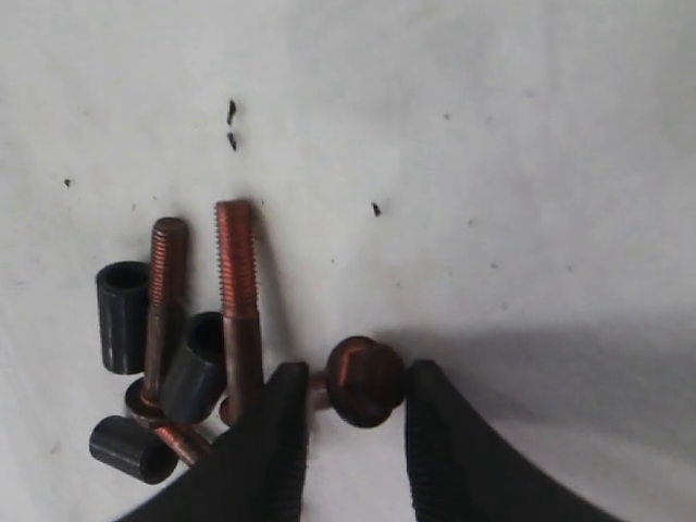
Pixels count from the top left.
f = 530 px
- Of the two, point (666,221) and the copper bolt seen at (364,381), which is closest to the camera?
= point (666,221)
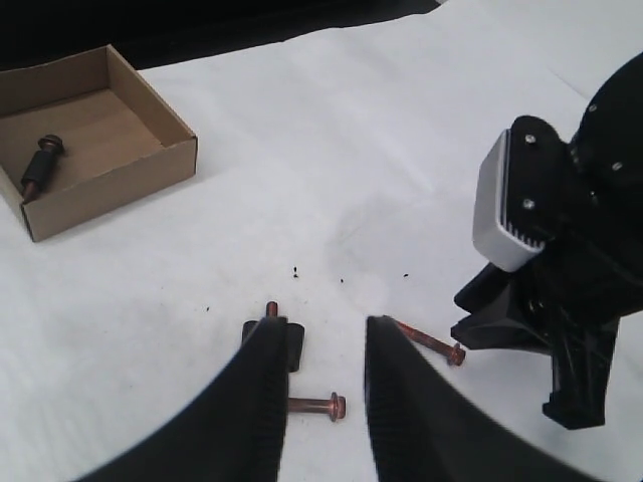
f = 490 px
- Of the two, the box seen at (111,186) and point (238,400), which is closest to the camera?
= point (238,400)
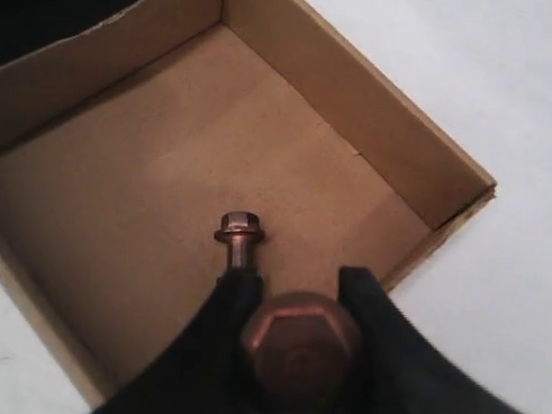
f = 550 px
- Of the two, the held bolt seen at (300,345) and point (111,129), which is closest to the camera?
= held bolt seen at (300,345)
